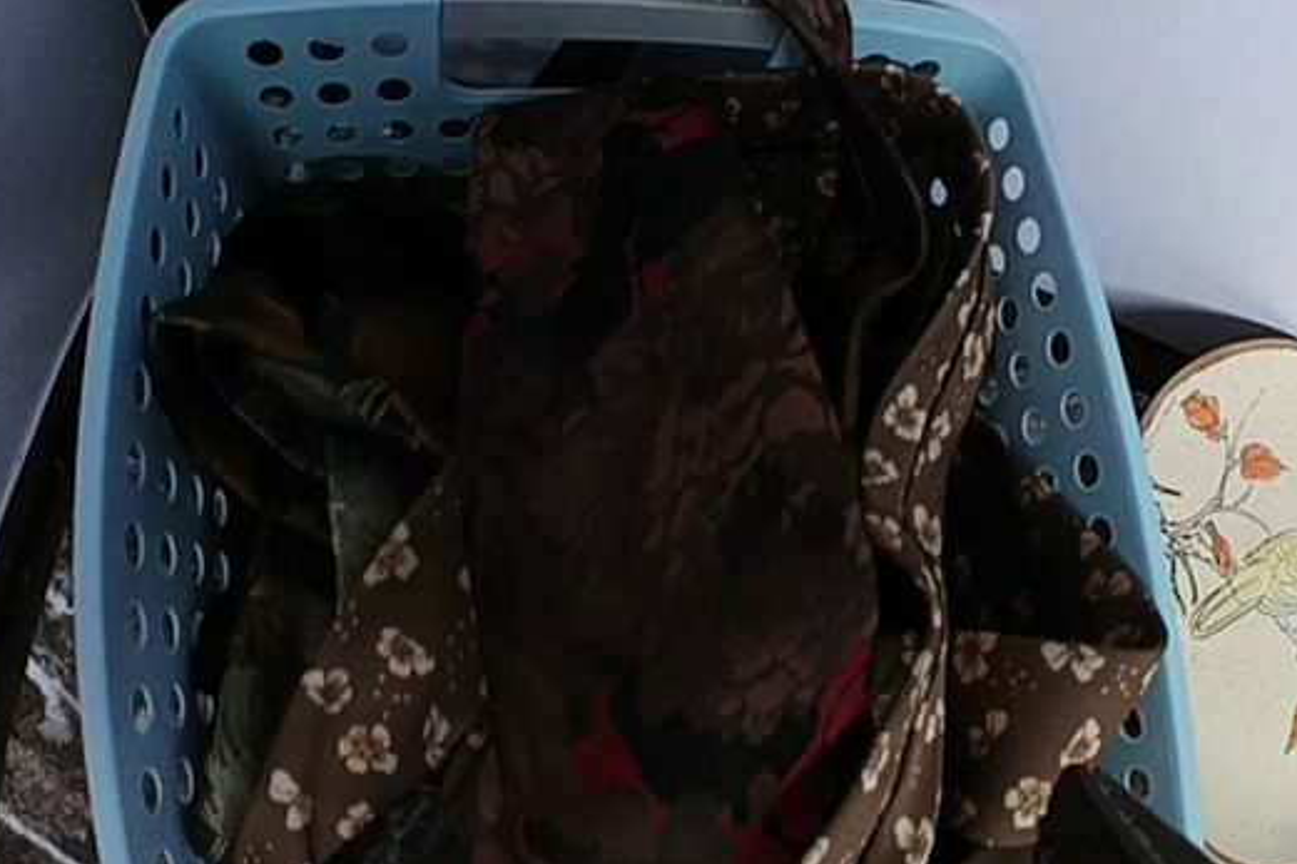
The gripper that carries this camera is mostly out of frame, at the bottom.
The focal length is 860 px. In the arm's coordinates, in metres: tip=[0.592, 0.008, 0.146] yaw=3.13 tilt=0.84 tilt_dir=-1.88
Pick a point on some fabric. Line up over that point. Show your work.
Fabric: at (738, 638)
Where the gripper would land: (700, 805)
Offset right in the image ≈ 0.006 m
Offset up in the image ≈ 0.026 m
Image right, in the arm's axes = (cos(yaw), sin(yaw)) = (cos(3.13), sin(3.13)) = (-1.000, 0.012)
Image up, in the arm's axes = (-sin(yaw), cos(yaw)) = (-0.012, -1.000)
Move = offset right × image right + offset up × image up = 0.006 × (-1.000, 0.012) + 0.026 × (-0.012, -1.000) = (-0.006, -0.026) m
New position = tip + move = (0.592, 0.008) + (-0.006, -0.026) = (0.586, -0.018) m
Distance to move = √((-0.006)² + (-0.026)²) = 0.027 m
Lined up before moving (within 0.02 m)? 0.027 ≥ 0.02, so no
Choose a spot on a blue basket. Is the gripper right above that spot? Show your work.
Blue basket: at (277, 75)
Where the gripper would land: (700, 805)
Offset right in the image ≈ -0.096 m
Offset up in the image ≈ 0.146 m
Image right, in the arm's axes = (cos(yaw), sin(yaw)) = (cos(3.13), sin(3.13)) = (-1.000, 0.012)
Image up, in the arm's axes = (-sin(yaw), cos(yaw)) = (-0.012, -1.000)
Move = offset right × image right + offset up × image up = -0.096 × (-1.000, 0.012) + 0.146 × (-0.012, -1.000) = (0.094, -0.147) m
New position = tip + move = (0.592, 0.008) + (0.094, -0.147) = (0.686, -0.139) m
Distance to move = √(0.094² + (-0.147)²) = 0.174 m
Lined up (within 0.02 m)? 0.174 ≥ 0.02, so no
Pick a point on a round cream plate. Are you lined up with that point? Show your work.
Round cream plate: at (1295, 526)
Where the gripper would land: (700, 805)
Offset right in the image ≈ 0.253 m
Offset up in the image ≈ 0.062 m
Image right, in the arm's axes = (cos(yaw), sin(yaw)) = (cos(3.13), sin(3.13)) = (-1.000, 0.012)
Image up, in the arm's axes = (-sin(yaw), cos(yaw)) = (-0.012, -1.000)
Move = offset right × image right + offset up × image up = 0.253 × (-1.000, 0.012) + 0.062 × (-0.012, -1.000) = (-0.254, -0.059) m
New position = tip + move = (0.592, 0.008) + (-0.254, -0.059) = (0.338, -0.051) m
Distance to move = √((-0.254)² + (-0.059)²) = 0.261 m
Lined up (within 0.02 m)? 0.261 ≥ 0.02, so no
